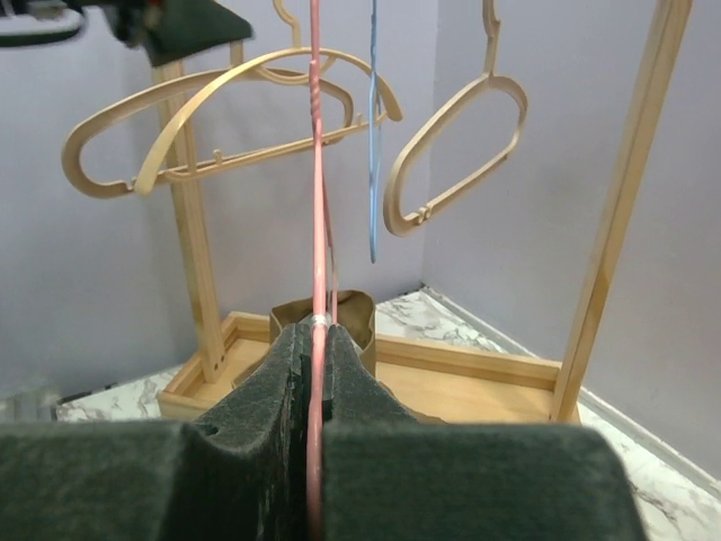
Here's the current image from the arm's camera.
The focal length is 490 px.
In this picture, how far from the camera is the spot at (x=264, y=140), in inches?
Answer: 30.7
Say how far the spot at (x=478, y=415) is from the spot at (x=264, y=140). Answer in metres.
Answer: 0.538
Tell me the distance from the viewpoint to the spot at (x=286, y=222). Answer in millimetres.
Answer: 865
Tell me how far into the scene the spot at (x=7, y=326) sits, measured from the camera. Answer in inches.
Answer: 26.8
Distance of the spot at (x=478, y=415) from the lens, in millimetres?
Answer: 726
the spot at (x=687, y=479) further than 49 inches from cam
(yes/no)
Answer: No
